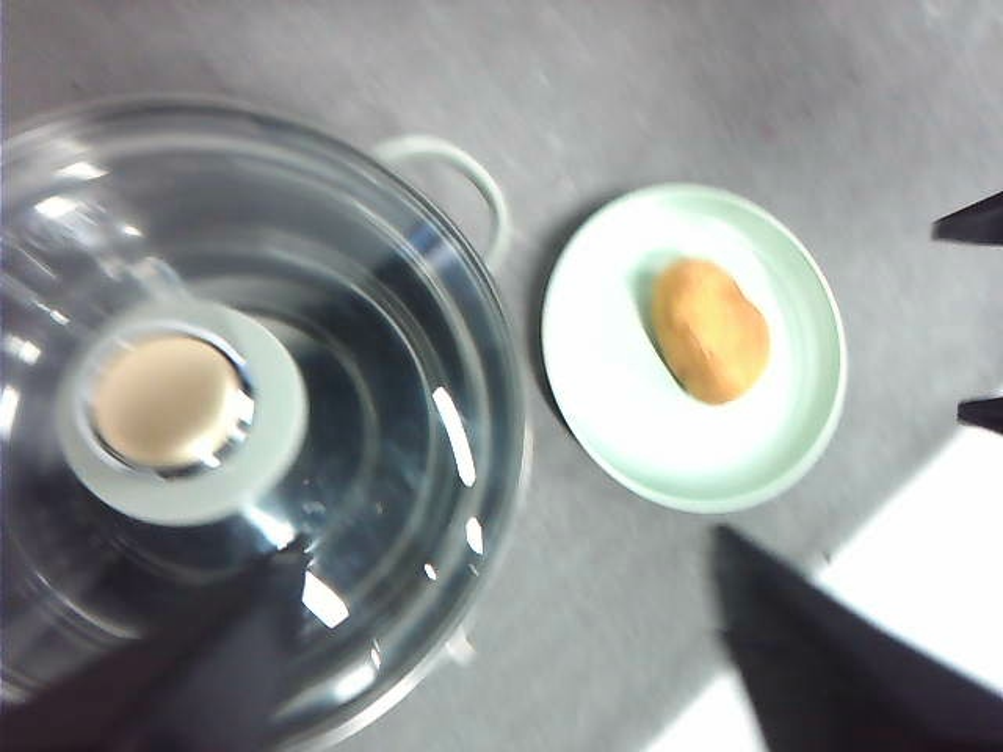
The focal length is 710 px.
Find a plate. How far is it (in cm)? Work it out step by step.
Location: (611, 314)
Opposite edges: (610, 202), (777, 494)
Apparent size = √((777 − 610)² + (494 − 202)²) = 336 px
Real size ≈ 20.8 cm
Distance = focal length × real size ÷ apparent size = 710 × 20.8 ÷ 336 = 44.0 cm
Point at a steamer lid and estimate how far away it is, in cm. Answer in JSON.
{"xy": [392, 314], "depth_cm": 36.4}
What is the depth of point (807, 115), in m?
0.52
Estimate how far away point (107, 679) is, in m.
0.08
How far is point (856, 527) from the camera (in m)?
0.47
